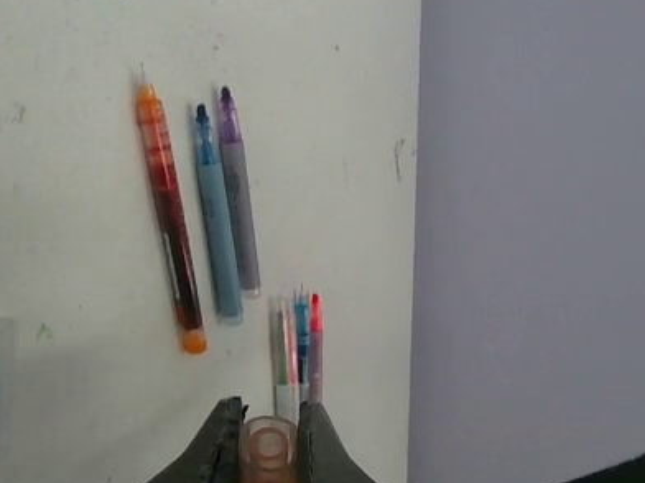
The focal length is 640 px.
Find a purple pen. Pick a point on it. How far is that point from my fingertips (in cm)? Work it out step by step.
Where the fingertips would meet: at (277, 405), depth ≈ 14.8 cm
Purple pen: at (234, 170), depth ≈ 30.4 cm
Forward = object depth - fingertip depth = 30.4 - 14.8 = 15.6 cm
Right of the fingertips ≈ -2.9 cm
Down from the fingertips ≈ -8.6 cm
Straight-line distance = √(forward² + right² + down²) = √(15.6² + (-2.9)² + (-8.6)²) = 18.0 cm
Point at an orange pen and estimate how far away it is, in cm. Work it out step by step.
Location: (150, 117)
Opposite edges: (142, 71), (198, 353)
Span in the image = √((198 - 142)² + (353 - 71)²) = 288 px
Physical span ≈ 11.9 cm
Depth = focal length × physical span / span in the image = 640 × 11.9 / 288 = 26.4 cm
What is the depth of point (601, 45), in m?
0.68
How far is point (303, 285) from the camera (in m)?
0.42
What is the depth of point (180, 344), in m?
0.28
